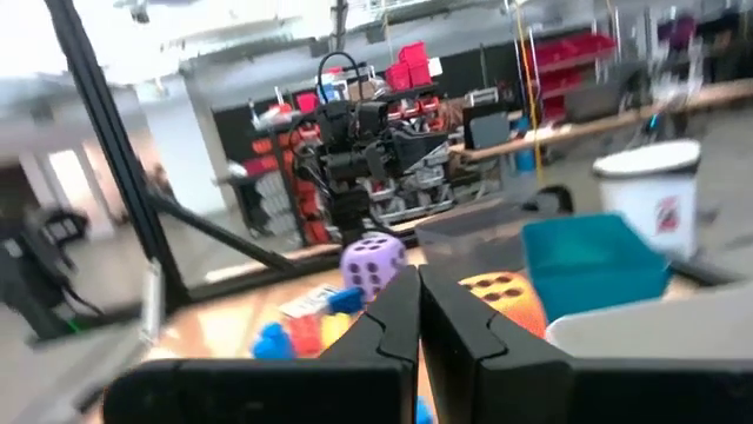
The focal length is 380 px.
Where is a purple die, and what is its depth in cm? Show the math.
Location: (372, 260)
Edge pixels: (347, 287), (394, 238)
Size in pixels = √((394 - 347)² + (287 - 238)²) = 68 px
Actual size ≈ 10.2 cm
Depth = focal length × actual size / size in pixels = 380 × 10.2 / 68 = 57.0 cm
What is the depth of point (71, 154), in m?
3.780
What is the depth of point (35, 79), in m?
3.612
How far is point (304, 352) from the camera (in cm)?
48.1
